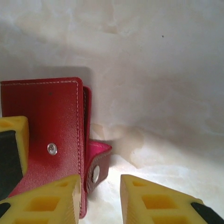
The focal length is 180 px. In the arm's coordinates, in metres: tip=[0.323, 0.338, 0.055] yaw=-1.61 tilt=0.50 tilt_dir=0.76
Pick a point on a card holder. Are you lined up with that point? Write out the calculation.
Card holder: at (50, 116)
Going straight down, the gripper lands at: (121, 156)
Error right in the image ≈ -0.049 m
Error up in the image ≈ 0.028 m
Image right, in the arm's axes = (cos(yaw), sin(yaw)) = (cos(-1.61), sin(-1.61)) = (-0.039, -0.999)
Image up, in the arm's axes = (-sin(yaw), cos(yaw)) = (0.999, -0.039)
Move = error right * image right + error up * image up = -0.049 * (-0.039, -0.999) + 0.028 * (0.999, -0.039) = (0.030, 0.048) m
Goal = tip + move = (0.323, 0.338) + (0.030, 0.048) = (0.353, 0.386) m
Length of the move = sqrt(0.030^2 + 0.048^2) = 0.057 m
Lined up (within 0.02 m)? 0.057 >= 0.02, so no
